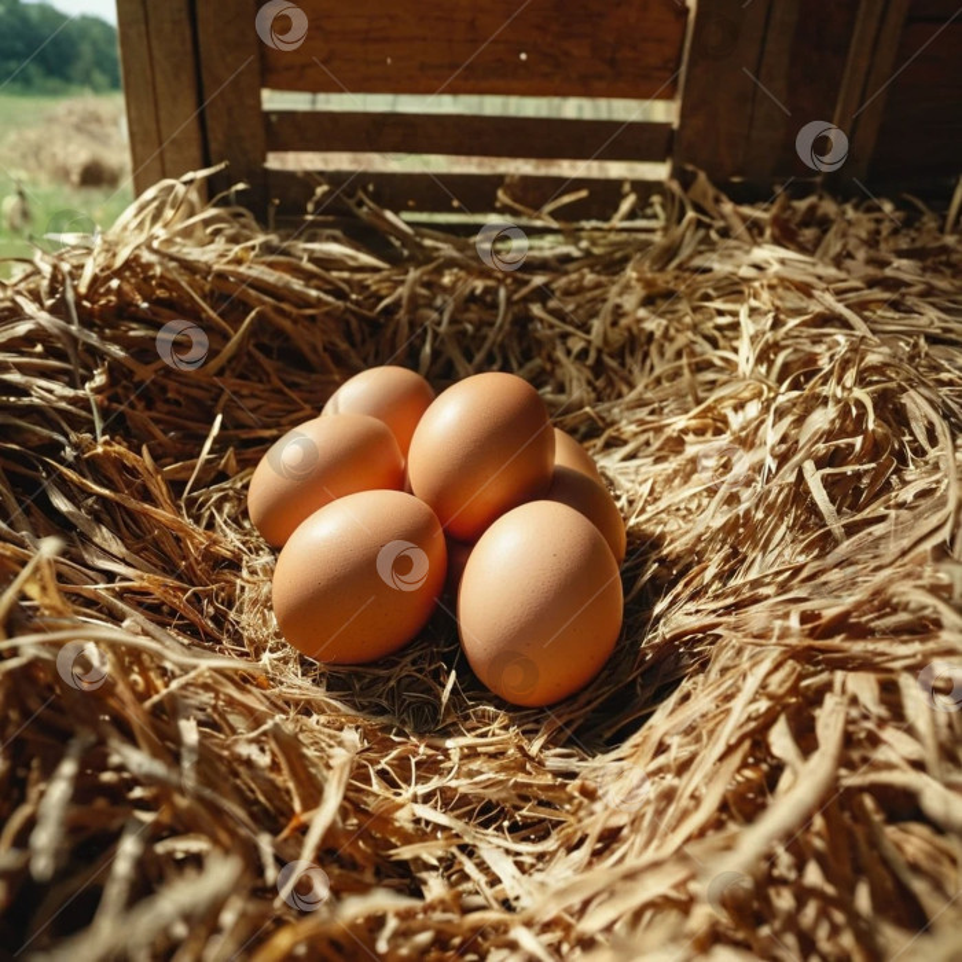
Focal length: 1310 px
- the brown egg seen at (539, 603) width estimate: 4.4 cm
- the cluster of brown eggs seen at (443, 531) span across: 10.8 cm
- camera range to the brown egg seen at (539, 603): 34.3 cm
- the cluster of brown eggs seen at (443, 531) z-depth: 38.8 cm
